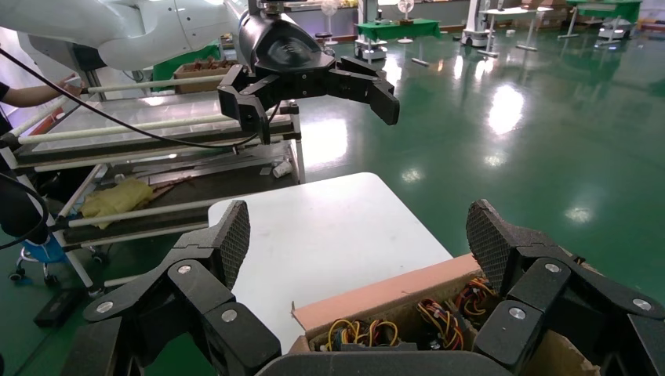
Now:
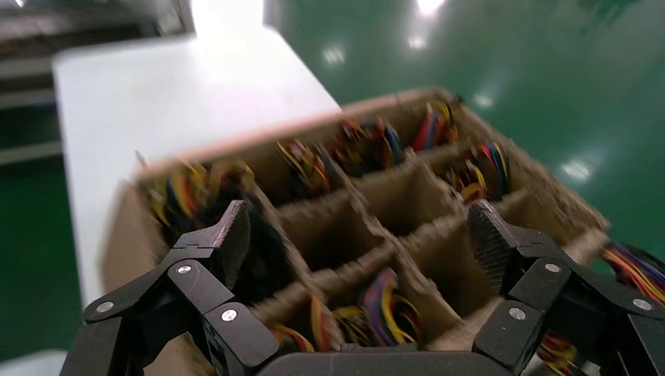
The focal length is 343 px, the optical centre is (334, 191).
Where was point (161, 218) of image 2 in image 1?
hidden
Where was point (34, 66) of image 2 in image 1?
[184, 206]
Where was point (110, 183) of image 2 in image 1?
hidden
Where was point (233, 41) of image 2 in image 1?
[340, 185]
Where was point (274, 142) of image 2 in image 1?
[411, 299]
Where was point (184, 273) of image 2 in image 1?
on the gripper
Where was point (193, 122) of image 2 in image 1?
[310, 259]
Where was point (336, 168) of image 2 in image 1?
[468, 325]
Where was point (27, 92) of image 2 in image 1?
[175, 225]
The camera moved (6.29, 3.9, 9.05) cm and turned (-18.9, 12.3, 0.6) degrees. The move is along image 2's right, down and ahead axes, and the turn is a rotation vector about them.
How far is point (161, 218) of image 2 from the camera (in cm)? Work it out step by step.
In image 1: hidden, so can't triangulate
Estimated depth ≈ 29.8 cm
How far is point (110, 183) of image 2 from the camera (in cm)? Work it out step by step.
In image 1: hidden, so can't triangulate
Estimated depth ≈ 60.9 cm
